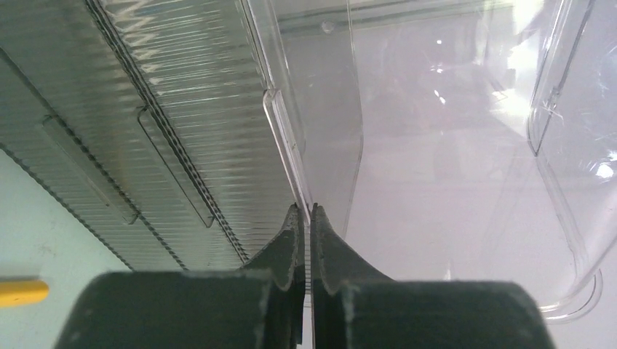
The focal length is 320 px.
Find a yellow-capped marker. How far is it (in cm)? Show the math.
Position in the image: (20, 292)
Edges: (23, 280), (24, 304)
Size in the image = sqrt((24 - 23)**2 + (304 - 280)**2) = 24 px
True size ~ 1.2 cm
Depth = focal length * true size / size in the image = 320 * 1.2 / 24 = 16.0 cm
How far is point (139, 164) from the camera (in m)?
0.151
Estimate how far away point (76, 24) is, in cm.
11.1
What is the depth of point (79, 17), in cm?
11.0
